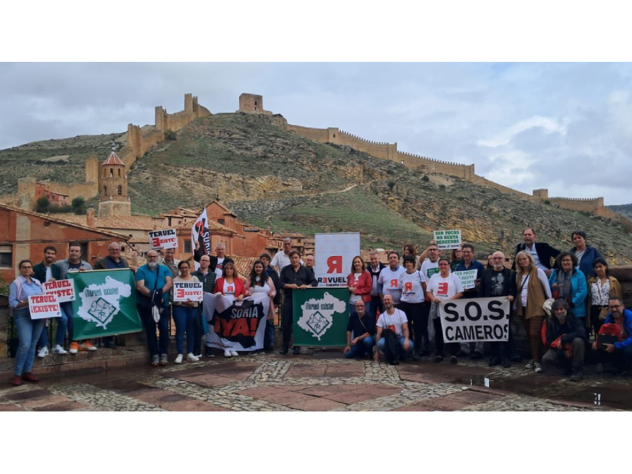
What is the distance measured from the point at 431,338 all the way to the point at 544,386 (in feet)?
8.33

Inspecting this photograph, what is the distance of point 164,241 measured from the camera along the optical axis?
10.1 meters

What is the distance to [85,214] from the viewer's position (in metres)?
58.1

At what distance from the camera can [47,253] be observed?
8.12m

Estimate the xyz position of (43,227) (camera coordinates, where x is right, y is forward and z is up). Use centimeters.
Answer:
(-701, 1648, 25)

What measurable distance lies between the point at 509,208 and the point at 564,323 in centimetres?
7255

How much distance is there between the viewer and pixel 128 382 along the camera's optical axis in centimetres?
731

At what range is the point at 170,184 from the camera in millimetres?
71459

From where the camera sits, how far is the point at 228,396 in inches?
256

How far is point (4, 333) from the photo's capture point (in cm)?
768

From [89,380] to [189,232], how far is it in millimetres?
27598

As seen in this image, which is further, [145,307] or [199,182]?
[199,182]

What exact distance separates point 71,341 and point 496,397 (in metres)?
5.43

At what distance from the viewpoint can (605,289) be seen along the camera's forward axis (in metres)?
7.40

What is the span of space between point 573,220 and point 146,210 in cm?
5116

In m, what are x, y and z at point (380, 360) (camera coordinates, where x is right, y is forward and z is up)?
(0.87, 8.53, -1.68)

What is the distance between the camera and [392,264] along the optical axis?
9.13 metres

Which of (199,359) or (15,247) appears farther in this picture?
(15,247)

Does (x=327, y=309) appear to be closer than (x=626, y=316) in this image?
No

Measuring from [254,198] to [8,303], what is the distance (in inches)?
2580

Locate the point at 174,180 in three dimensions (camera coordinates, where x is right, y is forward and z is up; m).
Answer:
(-16.18, 72.45, 6.51)

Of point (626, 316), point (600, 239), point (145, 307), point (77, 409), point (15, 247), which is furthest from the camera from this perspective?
point (600, 239)

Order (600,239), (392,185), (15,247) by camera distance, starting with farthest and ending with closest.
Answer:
(392,185)
(600,239)
(15,247)
